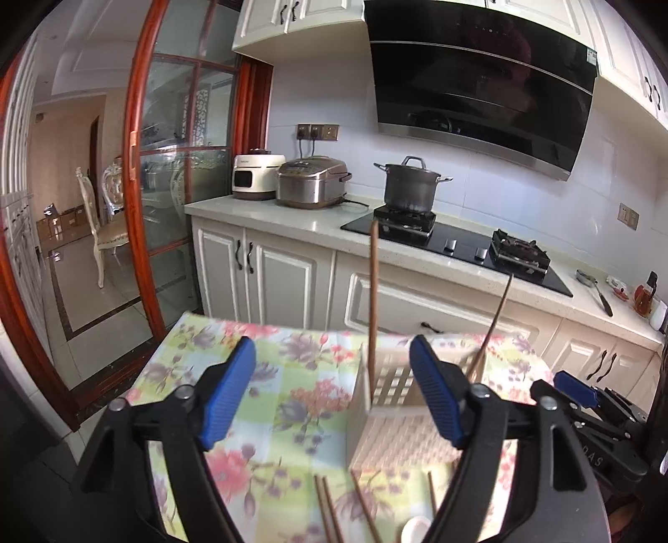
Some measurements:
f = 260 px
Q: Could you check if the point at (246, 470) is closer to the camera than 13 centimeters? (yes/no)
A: no
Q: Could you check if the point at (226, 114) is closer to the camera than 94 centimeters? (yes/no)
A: no
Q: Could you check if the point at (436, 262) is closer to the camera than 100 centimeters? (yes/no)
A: yes
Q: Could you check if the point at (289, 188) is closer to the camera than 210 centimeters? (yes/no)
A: yes
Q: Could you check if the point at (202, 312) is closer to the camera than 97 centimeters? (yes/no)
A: no
